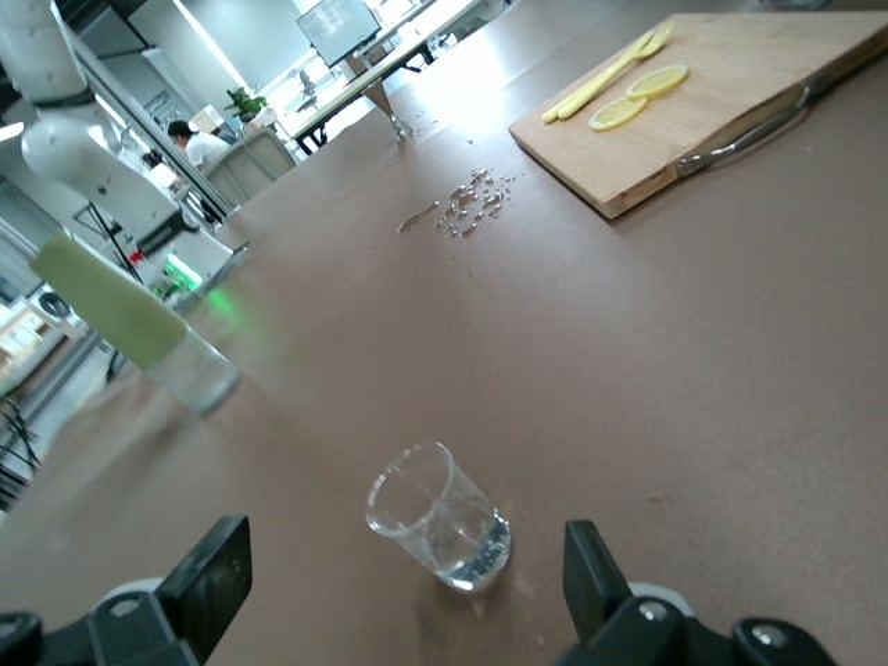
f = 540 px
From the current fingertip position, the cup seen at 476,537 is reached by moving two centimetres right, four centimetres down and eight centimetres forward.
